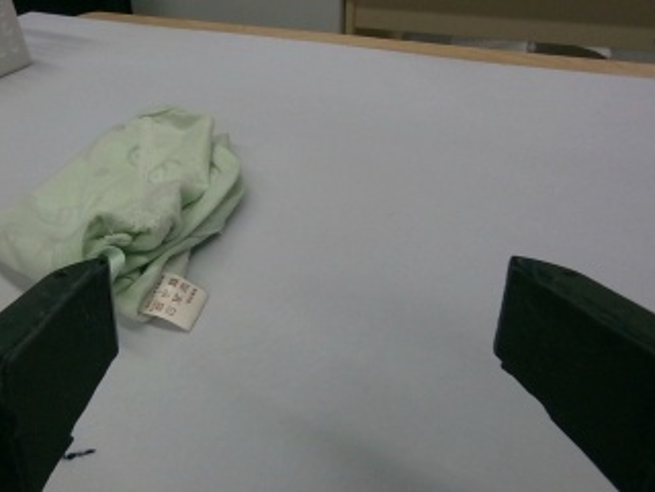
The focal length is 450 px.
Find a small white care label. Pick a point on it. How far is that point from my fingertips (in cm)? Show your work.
Where the fingertips would meet: at (302, 271), depth ≈ 11.2 cm
Small white care label: at (177, 302), depth ≈ 18.2 cm
Forward = object depth - fingertip depth = 18.2 - 11.2 = 7.0 cm
Right of the fingertips ≈ -4.6 cm
Down from the fingertips ≈ 1.7 cm
Distance = √(forward² + right² + down²) = √(7.0² + (-4.6)² + 1.7²) = 8.5 cm
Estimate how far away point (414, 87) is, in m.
0.326
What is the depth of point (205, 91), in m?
0.351
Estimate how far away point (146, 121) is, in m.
0.268
